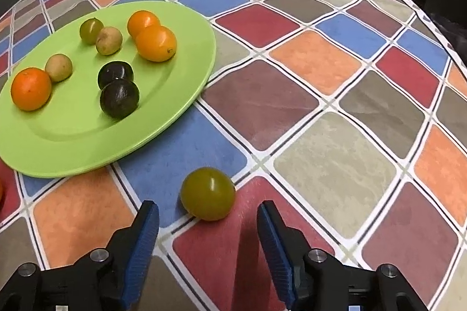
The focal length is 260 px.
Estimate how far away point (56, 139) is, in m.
0.169
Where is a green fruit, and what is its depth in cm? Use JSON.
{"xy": [208, 193], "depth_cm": 12.4}
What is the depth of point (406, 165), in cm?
14.0
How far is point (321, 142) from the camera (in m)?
0.158
